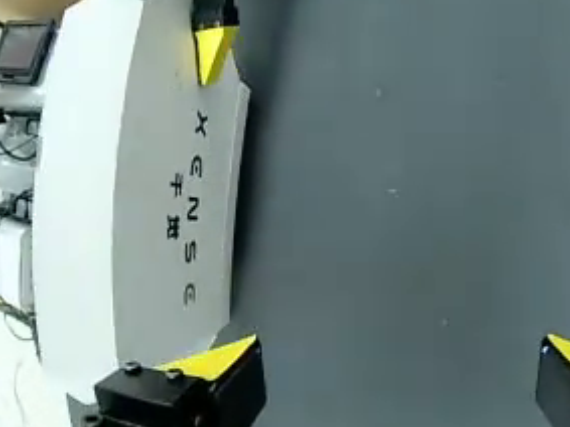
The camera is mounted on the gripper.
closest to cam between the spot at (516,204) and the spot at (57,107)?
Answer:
The spot at (57,107)
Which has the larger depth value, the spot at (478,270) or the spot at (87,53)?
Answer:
The spot at (478,270)
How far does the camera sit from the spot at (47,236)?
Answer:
184 mm
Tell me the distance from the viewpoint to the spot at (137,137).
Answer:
202 mm
